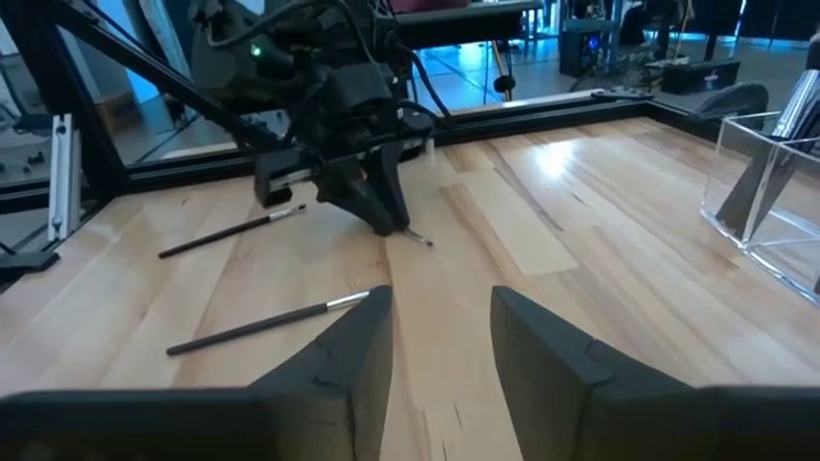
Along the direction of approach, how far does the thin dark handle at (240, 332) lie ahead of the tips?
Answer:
5 inches
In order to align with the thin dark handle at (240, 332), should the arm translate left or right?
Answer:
left
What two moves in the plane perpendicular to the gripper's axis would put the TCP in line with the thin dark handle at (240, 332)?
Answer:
5 inches left; 4 inches down
